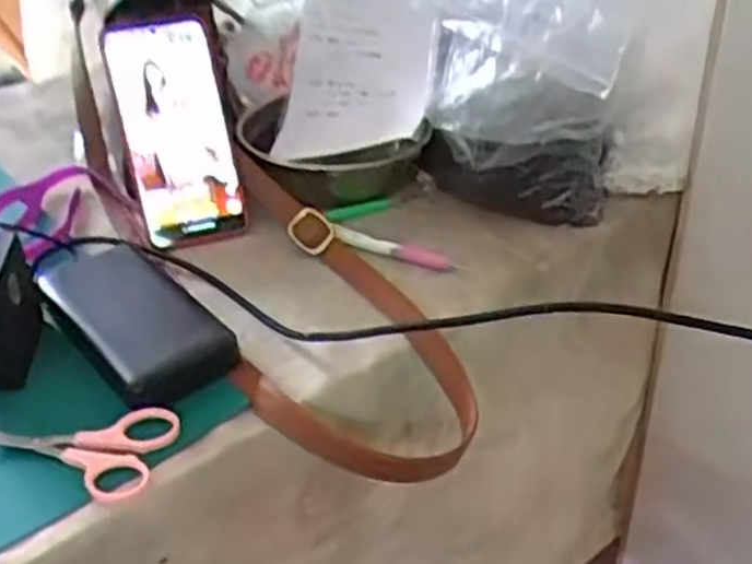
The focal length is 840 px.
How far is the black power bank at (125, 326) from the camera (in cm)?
54.1
